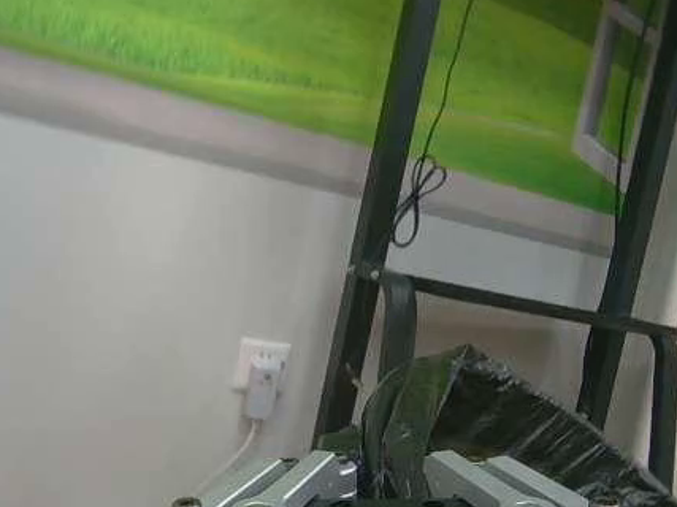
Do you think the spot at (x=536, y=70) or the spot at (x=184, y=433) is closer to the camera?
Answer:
The spot at (x=184, y=433)
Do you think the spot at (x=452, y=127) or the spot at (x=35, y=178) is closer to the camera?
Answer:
The spot at (x=35, y=178)
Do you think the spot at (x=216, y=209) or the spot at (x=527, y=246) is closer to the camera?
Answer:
The spot at (x=216, y=209)
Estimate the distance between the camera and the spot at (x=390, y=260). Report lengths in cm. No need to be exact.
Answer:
108 cm
